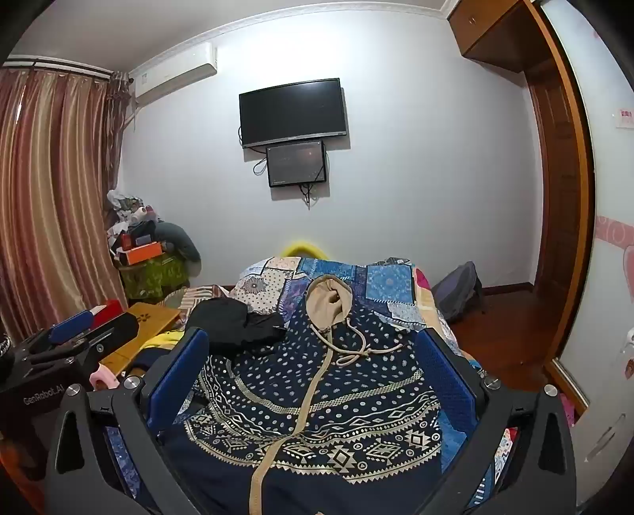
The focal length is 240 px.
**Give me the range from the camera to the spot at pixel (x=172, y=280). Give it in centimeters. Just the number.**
167

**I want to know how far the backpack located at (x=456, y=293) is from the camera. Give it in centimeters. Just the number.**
140

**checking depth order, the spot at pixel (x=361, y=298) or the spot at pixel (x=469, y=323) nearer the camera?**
spot at pixel (x=361, y=298)

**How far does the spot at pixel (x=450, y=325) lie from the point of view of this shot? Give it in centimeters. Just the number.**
141

